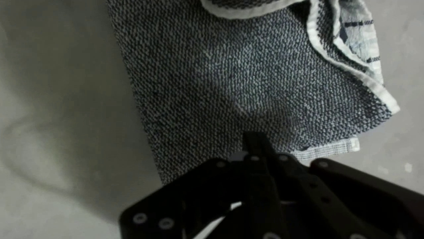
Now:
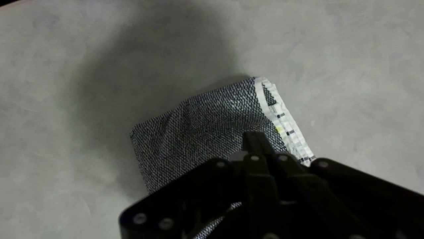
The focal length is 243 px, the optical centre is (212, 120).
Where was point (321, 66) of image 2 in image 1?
out of view
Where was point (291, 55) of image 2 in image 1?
out of view
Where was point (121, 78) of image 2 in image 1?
out of view
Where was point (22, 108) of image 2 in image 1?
out of view
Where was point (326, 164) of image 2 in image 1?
on the gripper
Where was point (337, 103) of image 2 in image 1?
out of view
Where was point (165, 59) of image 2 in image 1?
out of view
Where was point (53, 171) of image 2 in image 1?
out of view
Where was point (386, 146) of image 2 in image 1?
out of view
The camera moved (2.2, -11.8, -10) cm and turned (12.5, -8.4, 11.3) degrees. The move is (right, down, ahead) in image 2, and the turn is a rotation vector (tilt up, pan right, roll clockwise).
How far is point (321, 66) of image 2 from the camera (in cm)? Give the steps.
Match in image 1: out of view, so can't triangulate
Depth ≈ 36.2 cm
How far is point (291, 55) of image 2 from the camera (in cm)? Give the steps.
Match in image 1: out of view, so can't triangulate
Depth ≈ 36.6 cm
